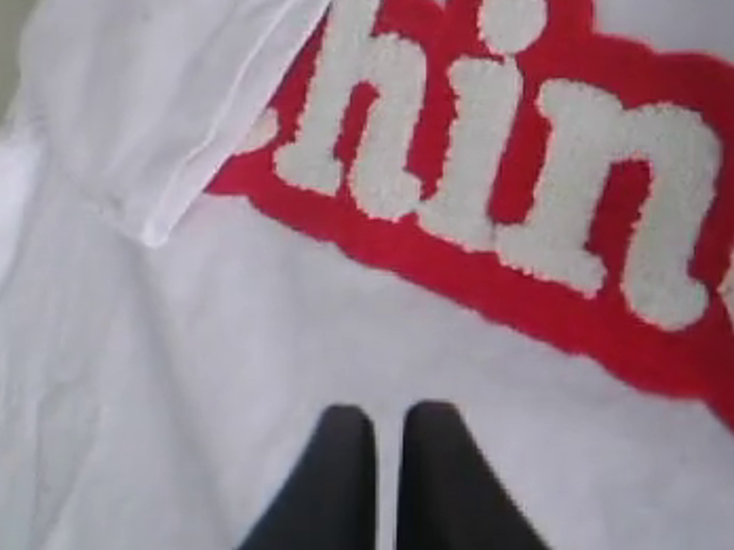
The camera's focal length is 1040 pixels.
What's the depth of the lettering at x=583, y=194 in this frame? (in mm) Format: JSON
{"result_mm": 221}
Where along the depth axis is the shirt at x=138, y=439, counting from the camera? (in mm) Format: JSON
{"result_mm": 307}
Need to know the nearer one: point x=585, y=203 or point x=95, y=405. Format: JSON
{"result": "point x=585, y=203"}
